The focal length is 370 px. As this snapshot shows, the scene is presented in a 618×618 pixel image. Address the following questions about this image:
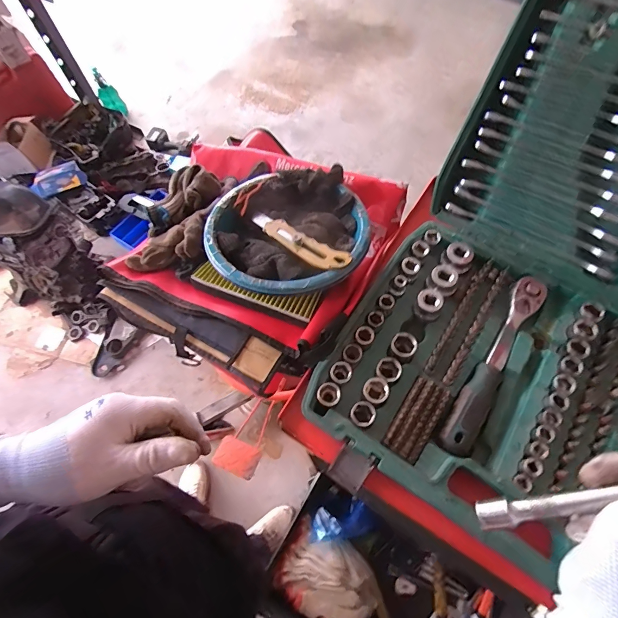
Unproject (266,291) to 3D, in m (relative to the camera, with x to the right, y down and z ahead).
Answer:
(-0.048, -0.020, 0.419)

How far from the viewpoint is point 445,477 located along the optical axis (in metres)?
0.369

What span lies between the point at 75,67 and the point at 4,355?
1.540 m

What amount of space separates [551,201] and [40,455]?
58.6 centimetres

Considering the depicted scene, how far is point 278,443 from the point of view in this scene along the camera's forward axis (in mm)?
1412

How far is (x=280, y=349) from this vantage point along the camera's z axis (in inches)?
18.40

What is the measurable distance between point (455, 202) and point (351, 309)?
0.222m

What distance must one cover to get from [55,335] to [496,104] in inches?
72.03

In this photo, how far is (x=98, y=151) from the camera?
1979 millimetres

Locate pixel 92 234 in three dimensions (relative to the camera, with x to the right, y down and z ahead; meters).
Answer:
(-1.074, -0.371, 1.823)

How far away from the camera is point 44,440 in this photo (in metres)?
0.278

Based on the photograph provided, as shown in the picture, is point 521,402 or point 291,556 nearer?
point 521,402

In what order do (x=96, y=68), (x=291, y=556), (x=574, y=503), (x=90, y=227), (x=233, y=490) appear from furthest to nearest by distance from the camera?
(x=96, y=68) → (x=90, y=227) → (x=233, y=490) → (x=291, y=556) → (x=574, y=503)

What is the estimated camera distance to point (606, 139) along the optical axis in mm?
406

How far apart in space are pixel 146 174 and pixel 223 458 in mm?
1555

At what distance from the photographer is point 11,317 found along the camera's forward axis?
164.3 cm

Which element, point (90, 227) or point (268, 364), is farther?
point (90, 227)

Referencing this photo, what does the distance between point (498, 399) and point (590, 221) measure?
24.8 cm

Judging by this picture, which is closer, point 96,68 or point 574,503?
point 574,503

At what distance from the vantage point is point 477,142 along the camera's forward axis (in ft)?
1.538

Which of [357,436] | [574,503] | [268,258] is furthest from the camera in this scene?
[268,258]

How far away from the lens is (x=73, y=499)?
272 mm

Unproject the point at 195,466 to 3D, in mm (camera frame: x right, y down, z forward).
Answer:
(-412, 569, 1328)
